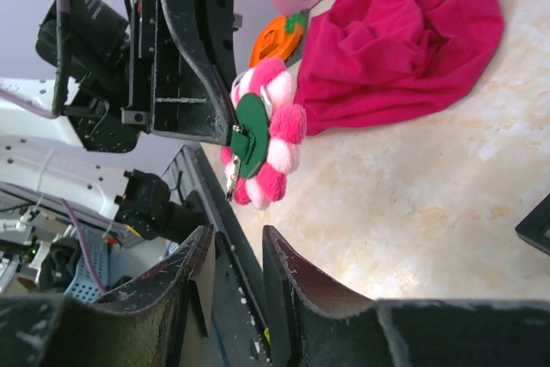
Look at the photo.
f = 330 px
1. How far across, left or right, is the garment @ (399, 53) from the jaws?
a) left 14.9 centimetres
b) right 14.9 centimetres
b
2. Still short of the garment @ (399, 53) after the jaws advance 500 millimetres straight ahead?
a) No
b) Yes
a
